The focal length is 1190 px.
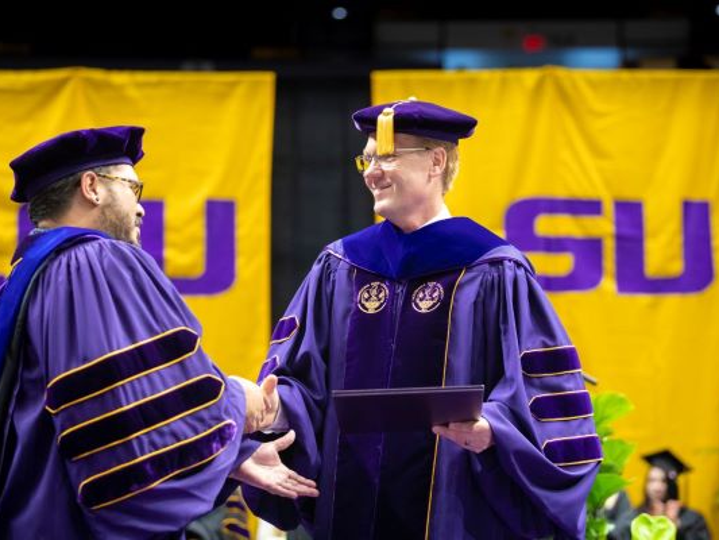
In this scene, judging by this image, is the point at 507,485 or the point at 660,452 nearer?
the point at 507,485

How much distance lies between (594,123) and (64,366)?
19.8 feet

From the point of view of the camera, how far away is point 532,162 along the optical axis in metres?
8.32

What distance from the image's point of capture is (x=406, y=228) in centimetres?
390

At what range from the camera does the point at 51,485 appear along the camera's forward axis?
9.65ft

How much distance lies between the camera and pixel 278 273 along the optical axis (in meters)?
8.47

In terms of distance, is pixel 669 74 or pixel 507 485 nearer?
pixel 507 485

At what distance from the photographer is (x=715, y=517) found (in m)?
8.45

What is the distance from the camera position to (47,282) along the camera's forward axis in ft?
10.0

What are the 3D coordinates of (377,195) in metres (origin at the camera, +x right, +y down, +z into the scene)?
(0.06, -0.24, 3.87)

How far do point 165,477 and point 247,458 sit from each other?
50 centimetres

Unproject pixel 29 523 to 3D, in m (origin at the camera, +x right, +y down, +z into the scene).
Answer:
(-0.81, 0.62, 2.92)

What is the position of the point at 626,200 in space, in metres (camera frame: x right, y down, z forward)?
(1.87, -0.49, 8.38)

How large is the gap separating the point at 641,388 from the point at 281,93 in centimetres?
326

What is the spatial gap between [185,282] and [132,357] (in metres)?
5.33

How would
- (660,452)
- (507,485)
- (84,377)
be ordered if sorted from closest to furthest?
(84,377) → (507,485) → (660,452)

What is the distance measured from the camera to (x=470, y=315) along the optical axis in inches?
145

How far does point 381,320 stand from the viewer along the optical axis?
3.79 meters

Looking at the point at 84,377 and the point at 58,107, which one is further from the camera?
the point at 58,107

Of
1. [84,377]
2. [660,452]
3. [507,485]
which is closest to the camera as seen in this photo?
[84,377]

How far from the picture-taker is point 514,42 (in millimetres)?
10069

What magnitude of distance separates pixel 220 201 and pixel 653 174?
3.03m

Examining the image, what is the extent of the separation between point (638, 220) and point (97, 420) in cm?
610
